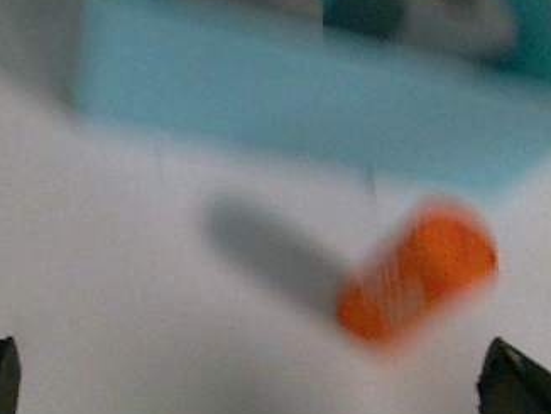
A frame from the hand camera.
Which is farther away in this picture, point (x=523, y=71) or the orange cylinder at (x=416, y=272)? Point (x=523, y=71) sits farther back.
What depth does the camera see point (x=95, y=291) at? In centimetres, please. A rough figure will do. 35 cm from the camera.
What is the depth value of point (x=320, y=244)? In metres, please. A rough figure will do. About 0.43 m.
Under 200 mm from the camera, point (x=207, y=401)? No
